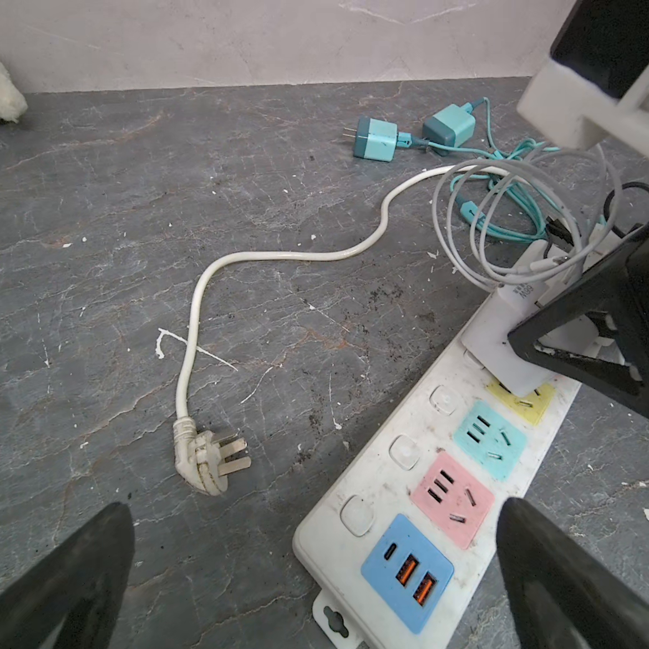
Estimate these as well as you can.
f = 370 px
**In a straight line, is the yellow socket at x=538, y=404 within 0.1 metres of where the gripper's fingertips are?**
No

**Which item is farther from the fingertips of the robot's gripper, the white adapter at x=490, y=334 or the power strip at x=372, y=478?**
white adapter

